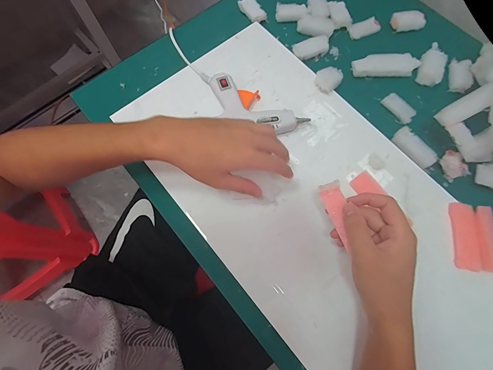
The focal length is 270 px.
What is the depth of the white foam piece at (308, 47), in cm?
45.4
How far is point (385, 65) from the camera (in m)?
0.436
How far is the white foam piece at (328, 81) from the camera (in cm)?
42.8
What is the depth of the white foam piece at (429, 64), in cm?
43.7
